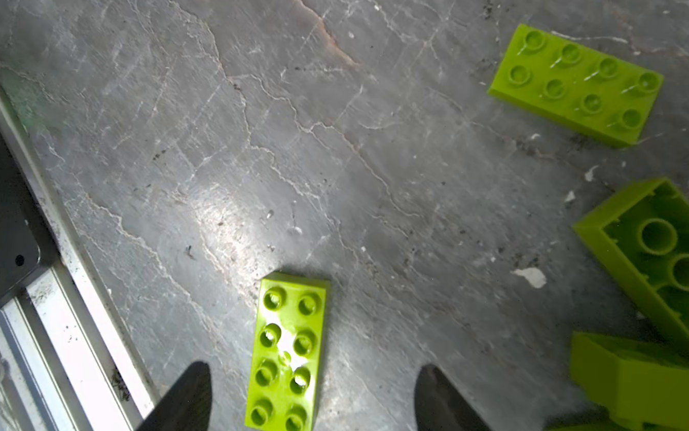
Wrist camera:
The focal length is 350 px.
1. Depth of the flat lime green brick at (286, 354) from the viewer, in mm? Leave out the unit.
163
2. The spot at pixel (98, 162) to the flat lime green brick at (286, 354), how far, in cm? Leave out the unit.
15.1
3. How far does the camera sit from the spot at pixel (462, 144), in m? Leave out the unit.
0.174
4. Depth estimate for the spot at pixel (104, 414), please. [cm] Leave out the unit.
19.2
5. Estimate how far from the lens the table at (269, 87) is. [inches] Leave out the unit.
7.2
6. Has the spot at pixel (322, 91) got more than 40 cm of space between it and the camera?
No
